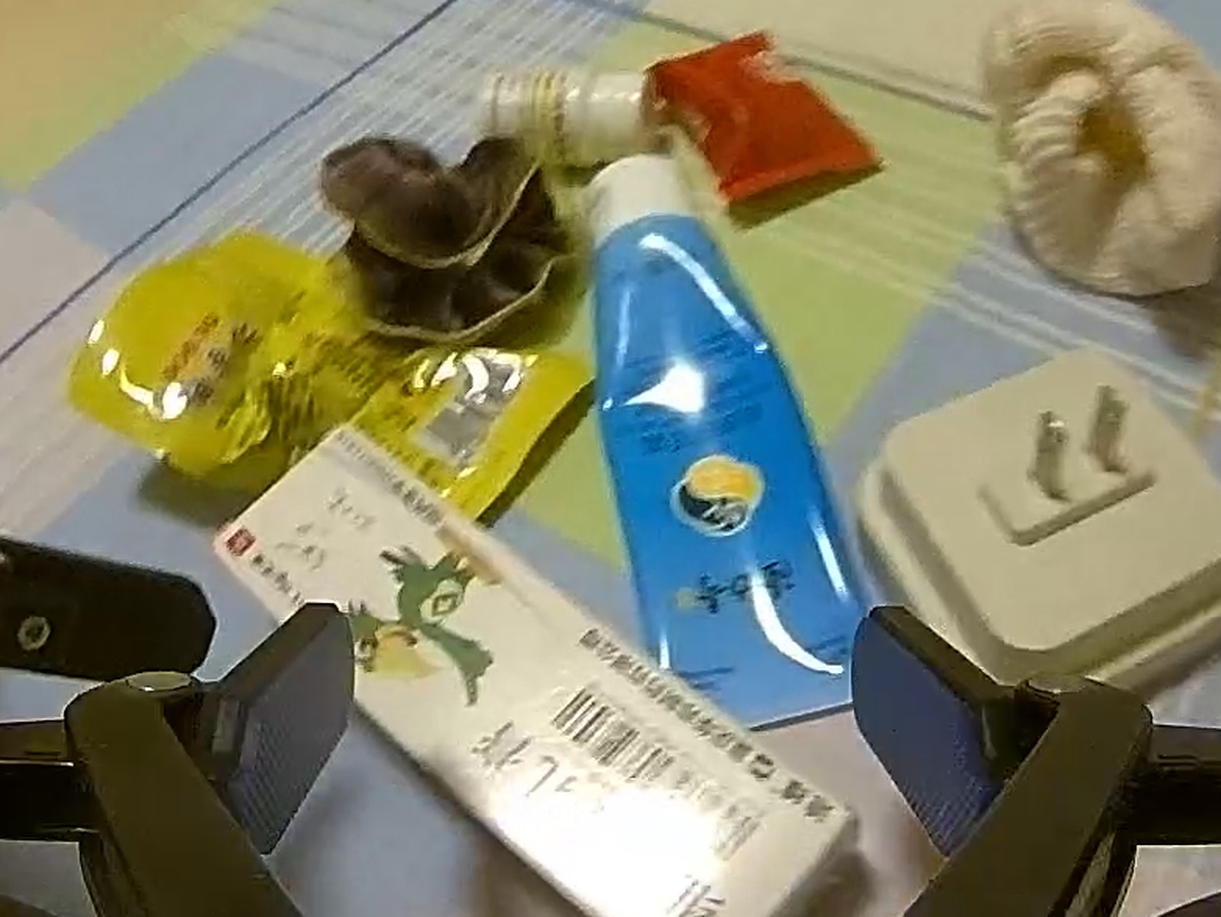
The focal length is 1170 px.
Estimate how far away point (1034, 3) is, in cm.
25.3
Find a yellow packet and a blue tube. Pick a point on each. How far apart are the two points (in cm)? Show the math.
Yellow packet: pixel (244, 377), depth ≈ 26.4 cm
Blue tube: pixel (704, 441), depth ≈ 24.2 cm
Difference in the image plane ≈ 10.5 cm
Depth difference = 26.4 - 24.2 = 2.2 cm
Straight-line distance = sqrt(difference in the image plane^2 + depth difference^2) = sqrt(10.5^2 + 2.2^2) = 10.7 cm
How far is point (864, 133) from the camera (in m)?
0.32
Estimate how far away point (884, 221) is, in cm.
29.6
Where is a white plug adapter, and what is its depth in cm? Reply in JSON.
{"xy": [1056, 535], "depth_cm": 19.0}
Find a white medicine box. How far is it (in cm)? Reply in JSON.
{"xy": [541, 703], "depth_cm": 18.3}
